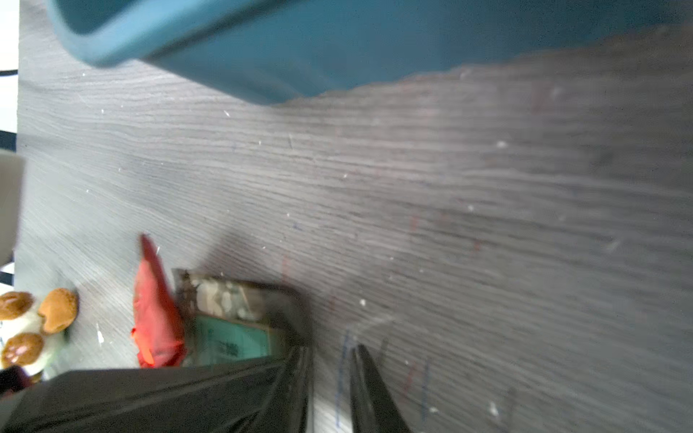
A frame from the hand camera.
<question>Estimate how far from the lens the surface at [450, 244] is.</question>
<answer>I'd estimate 79 millimetres.</answer>
<question>How far off is the surface at [319, 121] from whoever took this picture?</question>
<answer>I'd estimate 101 millimetres.</answer>
<question>From where this photo was taken, how far away is the surface at [591, 111]?</question>
<answer>Approximately 63 millimetres.</answer>
<question>Give me the depth of the surface at [549, 75].</question>
<answer>Approximately 66 millimetres.</answer>
<question>Give me the direct distance from the surface at [591, 111] to the surface at [480, 255].</question>
<answer>Just about 44 millimetres.</answer>
